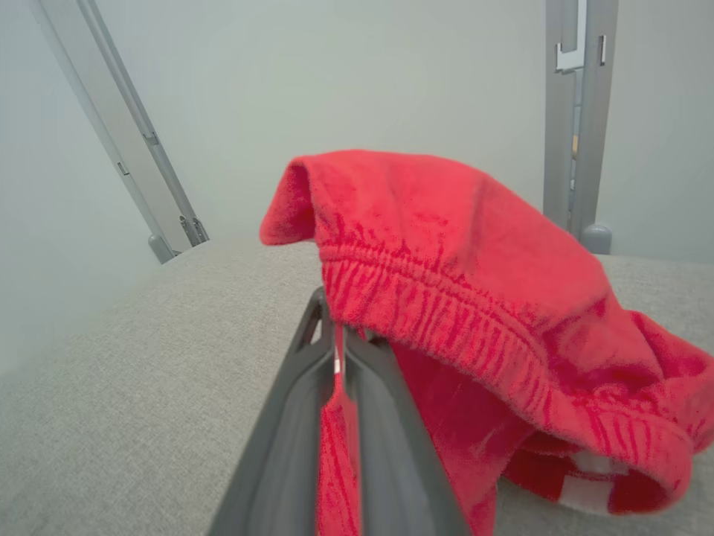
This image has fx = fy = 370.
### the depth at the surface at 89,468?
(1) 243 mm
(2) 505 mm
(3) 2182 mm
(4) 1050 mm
1

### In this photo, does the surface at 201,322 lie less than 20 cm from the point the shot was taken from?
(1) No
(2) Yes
1

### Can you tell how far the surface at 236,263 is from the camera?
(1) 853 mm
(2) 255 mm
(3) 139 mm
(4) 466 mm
4

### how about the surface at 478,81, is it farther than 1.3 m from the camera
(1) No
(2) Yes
1

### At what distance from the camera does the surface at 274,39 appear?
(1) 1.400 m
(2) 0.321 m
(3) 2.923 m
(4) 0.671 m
4

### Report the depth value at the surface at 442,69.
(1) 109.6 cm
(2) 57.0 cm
2

